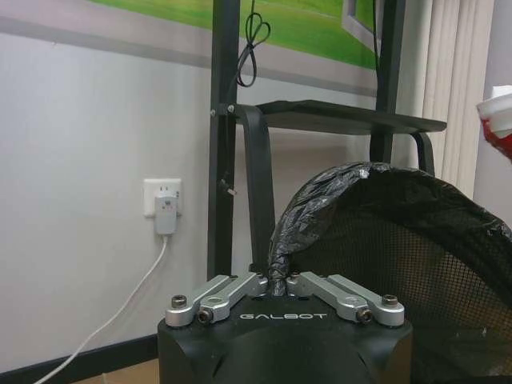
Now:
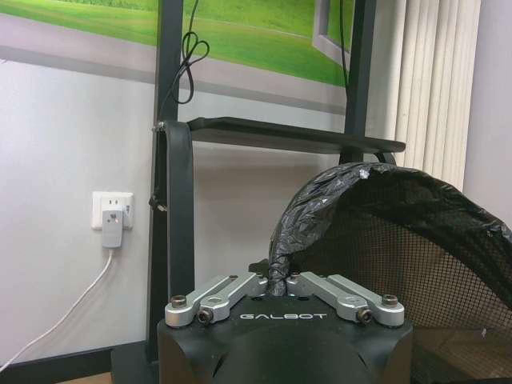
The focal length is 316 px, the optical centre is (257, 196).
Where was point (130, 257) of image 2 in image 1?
[180, 243]
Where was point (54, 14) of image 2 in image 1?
out of view
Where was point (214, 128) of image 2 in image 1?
[295, 111]
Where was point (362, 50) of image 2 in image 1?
[394, 31]
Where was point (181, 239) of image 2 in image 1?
[264, 222]
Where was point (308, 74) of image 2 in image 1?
[338, 56]
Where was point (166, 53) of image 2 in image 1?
[225, 34]
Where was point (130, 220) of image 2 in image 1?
[180, 206]
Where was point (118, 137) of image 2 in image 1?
[166, 122]
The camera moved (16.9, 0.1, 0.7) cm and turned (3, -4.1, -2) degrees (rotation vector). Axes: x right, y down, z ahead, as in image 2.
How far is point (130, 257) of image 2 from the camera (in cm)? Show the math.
In image 1: (180, 243)
Lens distortion: small
Without the rotation = (180, 243) rotated by (-3, 4.1, 2) degrees = (201, 257)
Shift in x = 201 − 130 = 71 px
Pixels from centre = 201 − 257 = -56 px
Depth = (focal length × move right − pixels from centre × move ahead) ÷ shift = (316 × 16.9 − (-56) × 0.7) ÷ 71 = (5340.4 − (-39.2)) ÷ 71 = 5379.6 ÷ 71 = 75.8 cm
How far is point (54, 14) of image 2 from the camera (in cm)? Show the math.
In image 1: out of view, so can't triangulate
Estimated depth ≈ 63.2 cm
